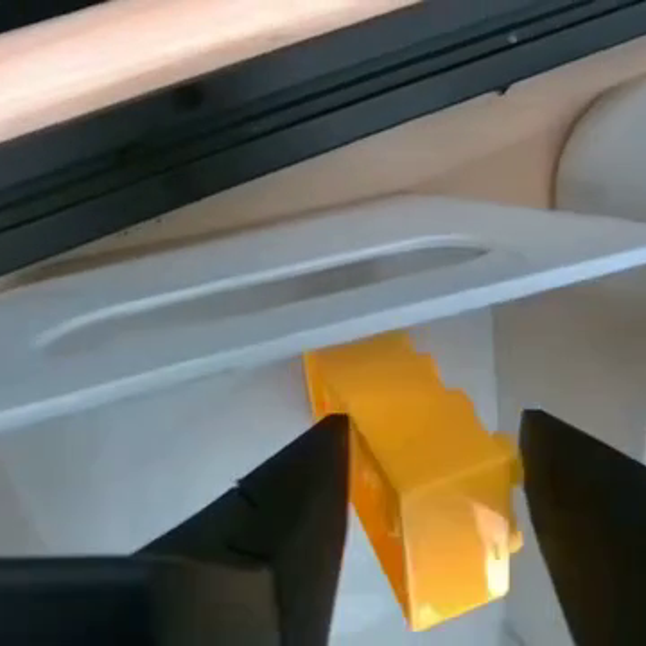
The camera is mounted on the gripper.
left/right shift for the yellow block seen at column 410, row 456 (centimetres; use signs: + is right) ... -0.5
